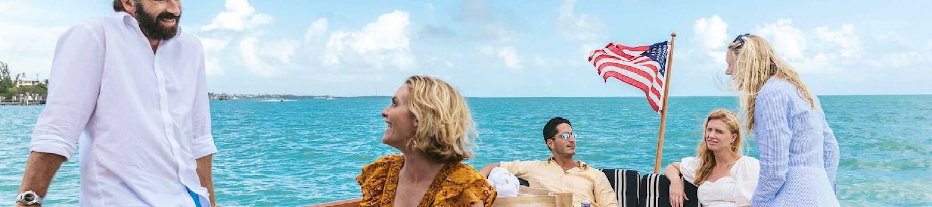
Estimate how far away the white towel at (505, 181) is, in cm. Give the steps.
Edge pixels: (487, 181), (519, 181)
Actual size ≈ 11.0 cm
Size in pixels = 519 - 487 = 32 px
Focal length ≈ 670 px
Depth = focal length × actual size / size in pixels = 670 × 11.0 / 32 = 230.3 cm
